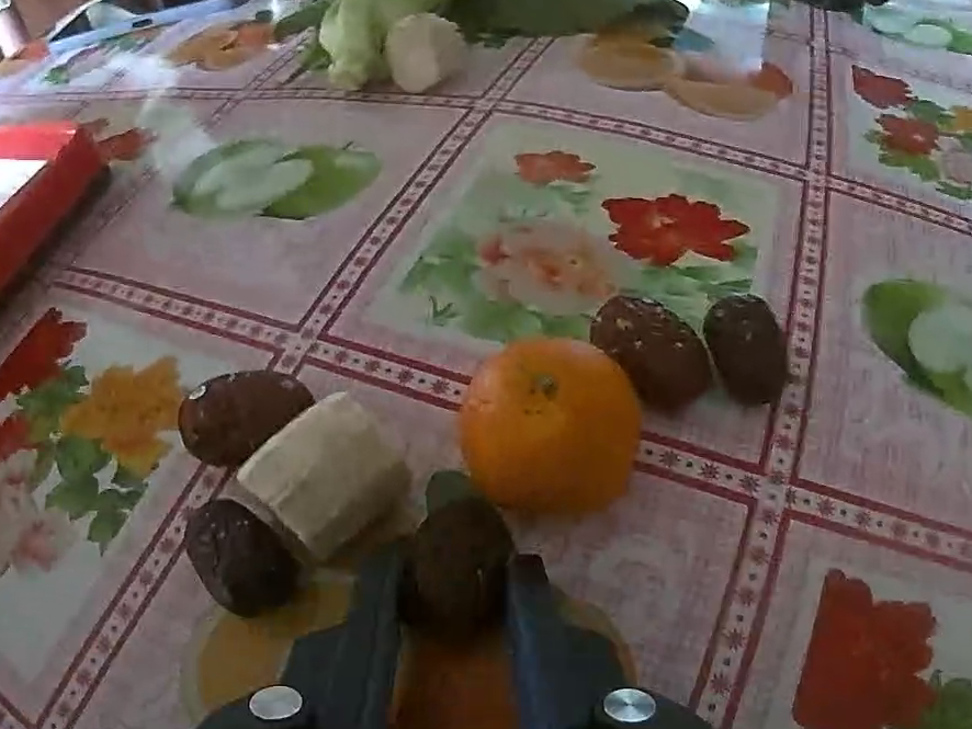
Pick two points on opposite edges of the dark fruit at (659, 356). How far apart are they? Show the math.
Physical size ≈ 2.9 cm
Edge pixels: (611, 299), (696, 398)
Size in the image = √((696 - 611)² + (398 - 299)²) = 130 px
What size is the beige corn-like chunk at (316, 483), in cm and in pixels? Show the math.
Physical size ≈ 2.7 cm
Edge pixels: (271, 521), (381, 432)
Size in the image = √((381 - 271)² + (521 - 432)²) = 141 px
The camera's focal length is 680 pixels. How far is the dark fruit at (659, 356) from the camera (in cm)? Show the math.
Depth = focal length · physical size / size in the image = 680 · 2.9 / 130 = 15.2 cm
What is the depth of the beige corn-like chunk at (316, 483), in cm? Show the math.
Depth = focal length · physical size / size in the image = 680 · 2.7 / 141 = 13.0 cm
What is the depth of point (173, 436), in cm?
16.3
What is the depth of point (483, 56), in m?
0.258
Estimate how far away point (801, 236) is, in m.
0.175
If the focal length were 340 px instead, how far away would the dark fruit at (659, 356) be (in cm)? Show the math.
Depth = focal length · physical size / size in the image = 340 · 2.9 / 130 = 7.6 cm
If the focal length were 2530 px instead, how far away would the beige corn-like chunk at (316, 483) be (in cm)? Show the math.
Depth = focal length · physical size / size in the image = 2530 · 2.7 / 141 = 48.4 cm
